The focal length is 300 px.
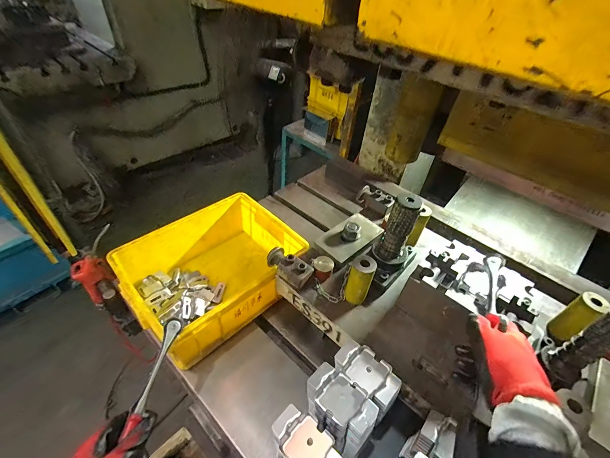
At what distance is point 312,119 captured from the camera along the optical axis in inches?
59.29

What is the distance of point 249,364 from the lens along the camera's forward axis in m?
0.592

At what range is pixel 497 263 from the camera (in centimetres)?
45.9

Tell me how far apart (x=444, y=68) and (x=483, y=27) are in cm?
16.9

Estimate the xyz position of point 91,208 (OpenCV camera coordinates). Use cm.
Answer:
(-163.4, -15.6, 230.1)

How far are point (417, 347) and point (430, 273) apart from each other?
0.415 feet

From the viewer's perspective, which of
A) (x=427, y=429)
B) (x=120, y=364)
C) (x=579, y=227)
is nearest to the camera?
(x=427, y=429)

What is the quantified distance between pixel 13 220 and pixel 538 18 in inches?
100.37

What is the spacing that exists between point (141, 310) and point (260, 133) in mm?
2494

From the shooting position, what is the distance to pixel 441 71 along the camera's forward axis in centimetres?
27.0

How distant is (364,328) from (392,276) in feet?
0.422

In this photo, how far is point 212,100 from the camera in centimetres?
246.6

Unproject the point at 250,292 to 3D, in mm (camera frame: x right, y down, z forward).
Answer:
(-105, 121, 576)

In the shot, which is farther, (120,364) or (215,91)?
(215,91)

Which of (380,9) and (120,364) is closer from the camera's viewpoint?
(380,9)

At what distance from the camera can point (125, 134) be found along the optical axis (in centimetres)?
242.0

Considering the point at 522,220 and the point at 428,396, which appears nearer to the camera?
the point at 428,396

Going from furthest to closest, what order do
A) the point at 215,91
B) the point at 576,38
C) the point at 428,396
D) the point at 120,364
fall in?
the point at 215,91
the point at 120,364
the point at 428,396
the point at 576,38

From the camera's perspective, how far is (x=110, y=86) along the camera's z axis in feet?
6.612

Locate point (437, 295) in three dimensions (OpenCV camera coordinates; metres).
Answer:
(0.214, 0.108, 0.486)

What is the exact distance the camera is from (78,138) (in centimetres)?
212.3

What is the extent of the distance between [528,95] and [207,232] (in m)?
0.678

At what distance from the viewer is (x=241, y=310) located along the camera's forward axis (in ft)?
2.009
